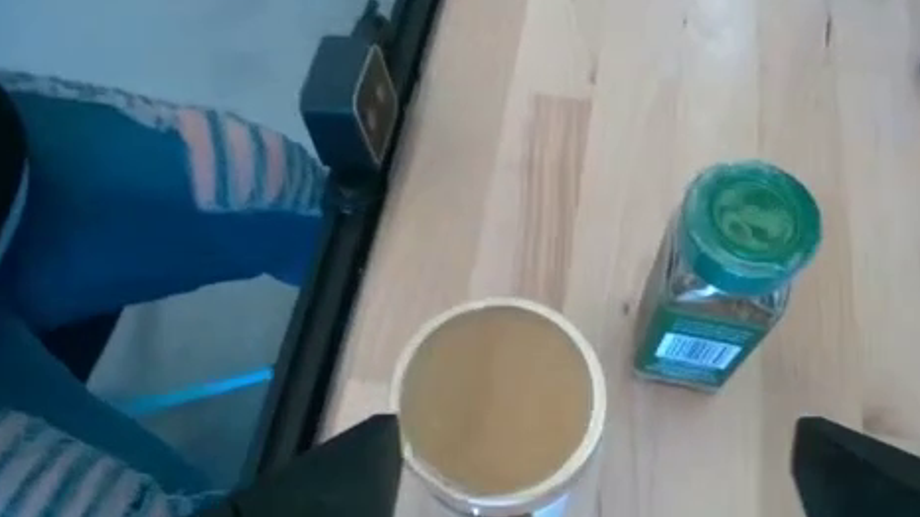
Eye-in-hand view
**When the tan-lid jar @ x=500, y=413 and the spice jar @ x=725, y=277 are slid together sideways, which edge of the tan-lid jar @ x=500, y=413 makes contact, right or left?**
Right.

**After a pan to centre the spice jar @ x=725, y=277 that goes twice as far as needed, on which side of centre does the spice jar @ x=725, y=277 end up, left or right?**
Left.

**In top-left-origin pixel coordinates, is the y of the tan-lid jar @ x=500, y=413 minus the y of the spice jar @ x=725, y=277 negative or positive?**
Positive.

